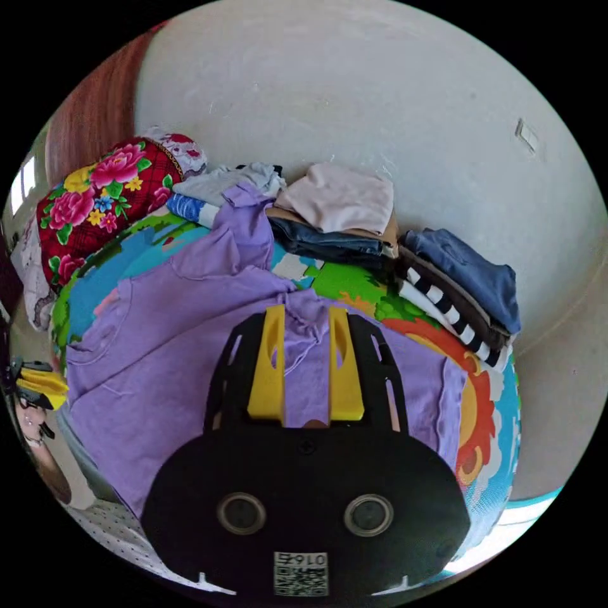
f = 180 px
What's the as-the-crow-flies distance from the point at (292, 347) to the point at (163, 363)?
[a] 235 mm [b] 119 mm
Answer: [a]
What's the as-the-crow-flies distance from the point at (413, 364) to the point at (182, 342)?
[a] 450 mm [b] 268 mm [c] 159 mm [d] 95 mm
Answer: [a]
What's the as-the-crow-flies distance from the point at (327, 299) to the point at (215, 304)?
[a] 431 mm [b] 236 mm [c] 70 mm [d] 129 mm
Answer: [b]
